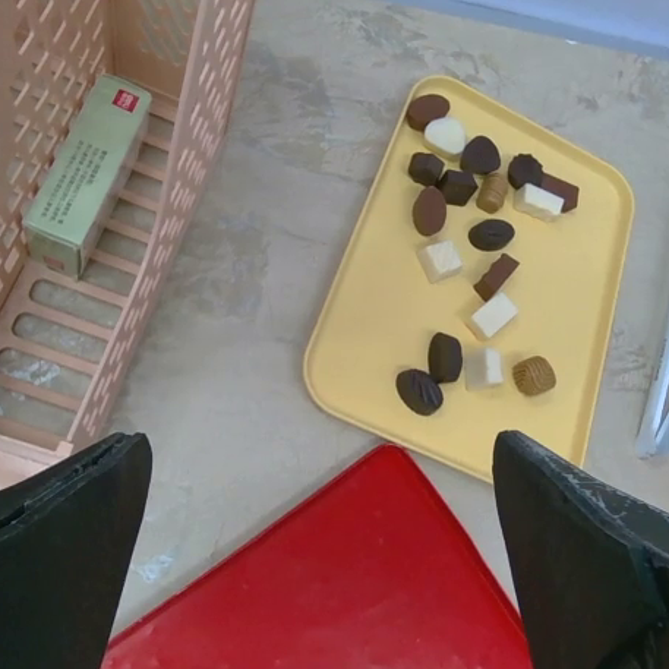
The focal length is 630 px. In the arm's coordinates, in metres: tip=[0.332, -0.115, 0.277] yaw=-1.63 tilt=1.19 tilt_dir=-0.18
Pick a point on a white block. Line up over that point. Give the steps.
White block: at (491, 318)
Spot straight below the gripper: (210, 519)
Gap right in the picture ≈ 0.190 m
Gap up in the picture ≈ 0.145 m
Picture right, in the arm's axes = (cos(yaw), sin(yaw)) = (cos(-1.63), sin(-1.63)) = (-0.059, -0.998)
Picture up, in the arm's axes = (-sin(yaw), cos(yaw)) = (0.998, -0.059)
Move = gap right × picture right + gap up × picture up = 0.190 × (-0.059, -0.998) + 0.145 × (0.998, -0.059) = (0.133, -0.198) m
New position = tip + move = (0.332, -0.115) + (0.133, -0.198) = (0.465, -0.313) m
Length of the move = √(0.133² + (-0.198)²) = 0.239 m
Lined up already (within 0.02 m)? 0.239 ≥ 0.02, so no
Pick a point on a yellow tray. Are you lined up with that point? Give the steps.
Yellow tray: at (382, 312)
Spot straight below the gripper: (210, 519)
Gap right in the picture ≈ 0.111 m
Gap up in the picture ≈ 0.147 m
Picture right, in the arm's axes = (cos(yaw), sin(yaw)) = (cos(-1.63), sin(-1.63)) = (-0.059, -0.998)
Picture up, in the arm's axes = (-sin(yaw), cos(yaw)) = (0.998, -0.059)
Move = gap right × picture right + gap up × picture up = 0.111 × (-0.059, -0.998) + 0.147 × (0.998, -0.059) = (0.140, -0.119) m
New position = tip + move = (0.332, -0.115) + (0.140, -0.119) = (0.472, -0.234) m
Length of the move = √(0.140² + (-0.119)²) = 0.184 m
Lined up (within 0.02 m)? 0.184 ≥ 0.02, so no
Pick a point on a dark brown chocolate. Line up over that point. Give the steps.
Dark brown chocolate: at (417, 388)
Spot straight below the gripper: (210, 519)
Gap right in the picture ≈ 0.131 m
Gap up in the picture ≈ 0.088 m
Picture right, in the arm's axes = (cos(yaw), sin(yaw)) = (cos(-1.63), sin(-1.63)) = (-0.059, -0.998)
Picture up, in the arm's axes = (-sin(yaw), cos(yaw)) = (0.998, -0.059)
Move = gap right × picture right + gap up × picture up = 0.131 × (-0.059, -0.998) + 0.088 × (0.998, -0.059) = (0.080, -0.136) m
New position = tip + move = (0.332, -0.115) + (0.080, -0.136) = (0.412, -0.251) m
Length of the move = √(0.080² + (-0.136)²) = 0.158 m
Lined up already (within 0.02 m)? 0.158 ≥ 0.02, so no
